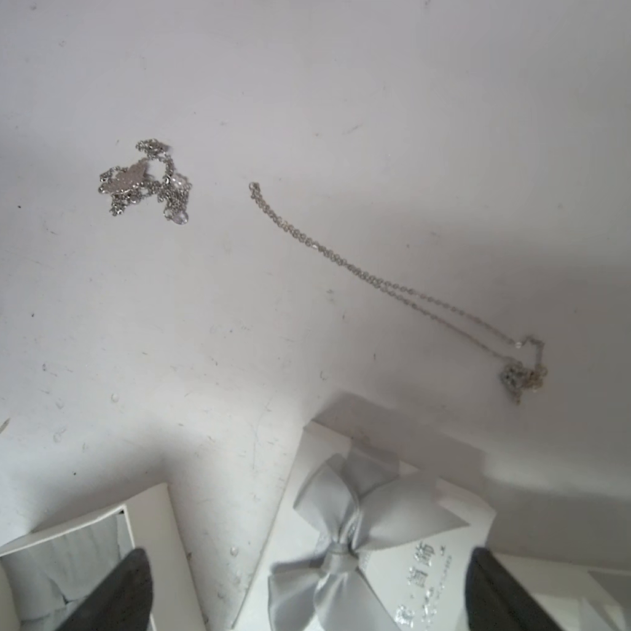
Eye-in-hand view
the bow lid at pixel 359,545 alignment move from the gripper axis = Right: 0.7 inches; down: 1.6 inches.
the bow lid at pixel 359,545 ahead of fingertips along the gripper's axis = 1.5 inches.
